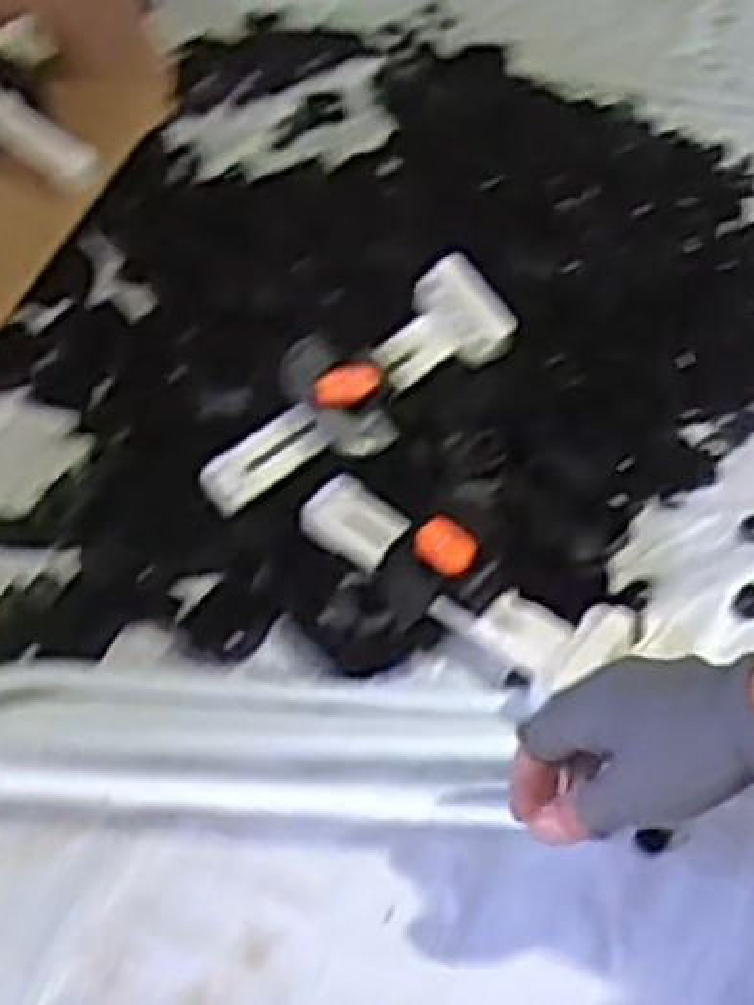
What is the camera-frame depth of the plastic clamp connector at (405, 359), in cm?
76.5
